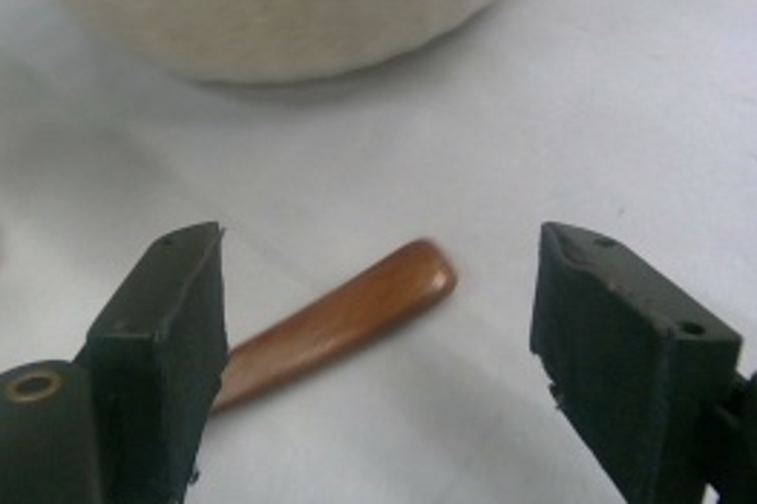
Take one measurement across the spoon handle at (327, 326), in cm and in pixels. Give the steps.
Physical span ≈ 1.4 cm
Opposite edges: (313, 303), (344, 354)
Span in the image = sqrt((344 - 313)^2 + (354 - 303)^2) = 60 px
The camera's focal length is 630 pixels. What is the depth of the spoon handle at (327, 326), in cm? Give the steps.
Distance = focal length * physical span / span in the image = 630 * 1.4 / 60 = 14.7 cm
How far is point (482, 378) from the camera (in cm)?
13.6
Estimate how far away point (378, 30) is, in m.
0.157
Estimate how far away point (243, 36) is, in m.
0.153
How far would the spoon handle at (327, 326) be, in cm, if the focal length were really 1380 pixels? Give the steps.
Distance = focal length * physical span / span in the image = 1380 * 1.4 / 60 = 32.2 cm
